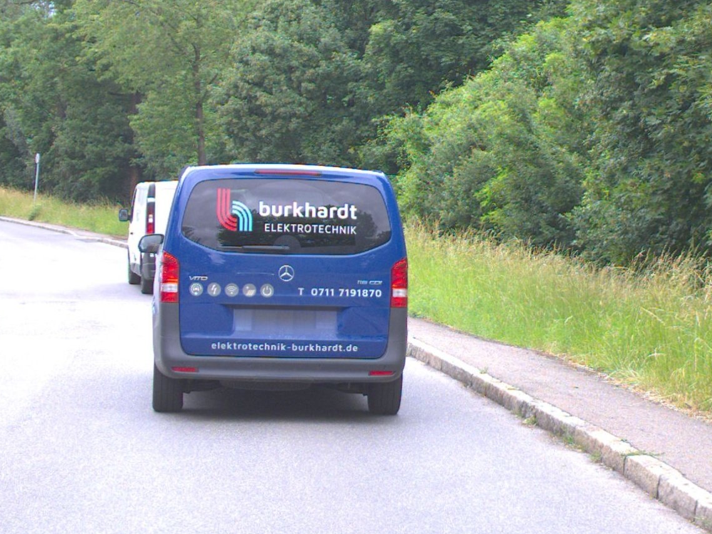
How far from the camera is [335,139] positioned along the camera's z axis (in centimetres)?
6114

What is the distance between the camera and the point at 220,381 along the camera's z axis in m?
14.8

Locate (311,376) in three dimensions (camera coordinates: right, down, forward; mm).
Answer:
(-307, 752, 14873)

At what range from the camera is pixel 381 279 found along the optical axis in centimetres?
1492

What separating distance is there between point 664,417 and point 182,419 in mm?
3702

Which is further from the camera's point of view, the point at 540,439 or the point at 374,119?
the point at 374,119

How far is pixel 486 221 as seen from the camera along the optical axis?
42.4 m

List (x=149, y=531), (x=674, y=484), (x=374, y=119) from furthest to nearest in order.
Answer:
(x=374, y=119) > (x=674, y=484) > (x=149, y=531)

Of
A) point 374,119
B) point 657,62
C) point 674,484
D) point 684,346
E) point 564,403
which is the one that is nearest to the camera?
point 674,484

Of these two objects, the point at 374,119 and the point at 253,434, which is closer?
the point at 253,434

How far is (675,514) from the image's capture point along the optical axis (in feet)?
36.8

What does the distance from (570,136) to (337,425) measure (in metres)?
23.8

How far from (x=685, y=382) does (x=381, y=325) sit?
405 centimetres

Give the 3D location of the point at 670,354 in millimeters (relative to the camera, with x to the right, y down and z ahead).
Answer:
(2686, 737, 18233)

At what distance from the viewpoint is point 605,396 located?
17947 mm

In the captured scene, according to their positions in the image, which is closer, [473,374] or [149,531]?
[149,531]

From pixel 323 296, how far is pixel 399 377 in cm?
77

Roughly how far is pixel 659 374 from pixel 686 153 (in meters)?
8.92

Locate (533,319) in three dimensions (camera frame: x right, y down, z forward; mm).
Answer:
(2462, 731, 29791)

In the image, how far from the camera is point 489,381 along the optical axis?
19.1 m

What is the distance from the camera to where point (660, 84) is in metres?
27.7

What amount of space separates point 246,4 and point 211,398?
199 ft

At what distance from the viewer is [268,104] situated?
61903 millimetres
